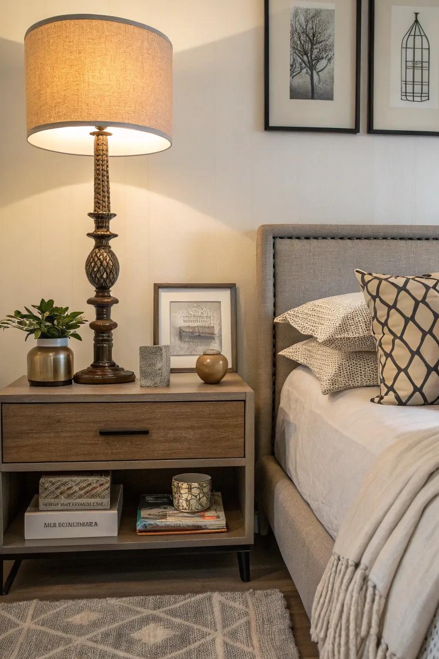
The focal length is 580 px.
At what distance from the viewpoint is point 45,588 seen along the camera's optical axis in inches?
69.8

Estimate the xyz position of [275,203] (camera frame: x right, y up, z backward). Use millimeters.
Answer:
(219, 497, -2280)

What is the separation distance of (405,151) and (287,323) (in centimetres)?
88

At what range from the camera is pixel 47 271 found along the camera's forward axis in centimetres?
219

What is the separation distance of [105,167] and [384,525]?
1.38 meters

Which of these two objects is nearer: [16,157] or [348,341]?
[348,341]

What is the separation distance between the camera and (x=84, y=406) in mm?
1741

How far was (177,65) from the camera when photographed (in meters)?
2.19

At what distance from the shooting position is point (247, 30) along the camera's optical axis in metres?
2.22

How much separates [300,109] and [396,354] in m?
1.17

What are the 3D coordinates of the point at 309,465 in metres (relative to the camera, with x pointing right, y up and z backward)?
(0.25, -0.38, -1.65)

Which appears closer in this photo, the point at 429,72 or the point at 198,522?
the point at 198,522

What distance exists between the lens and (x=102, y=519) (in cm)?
178

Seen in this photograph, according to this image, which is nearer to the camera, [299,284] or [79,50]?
[79,50]

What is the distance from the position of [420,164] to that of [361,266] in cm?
54

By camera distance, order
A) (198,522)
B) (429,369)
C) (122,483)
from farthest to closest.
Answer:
(122,483) > (198,522) > (429,369)

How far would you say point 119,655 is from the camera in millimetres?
1407

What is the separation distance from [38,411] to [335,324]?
0.92 meters

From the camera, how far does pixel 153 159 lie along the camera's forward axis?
7.25 feet

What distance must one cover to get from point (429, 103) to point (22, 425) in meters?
1.95

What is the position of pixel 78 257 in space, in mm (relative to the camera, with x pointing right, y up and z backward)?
(-537, 274, -2205)

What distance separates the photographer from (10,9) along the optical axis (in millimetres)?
2106

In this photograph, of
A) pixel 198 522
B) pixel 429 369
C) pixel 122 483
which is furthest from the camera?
pixel 122 483
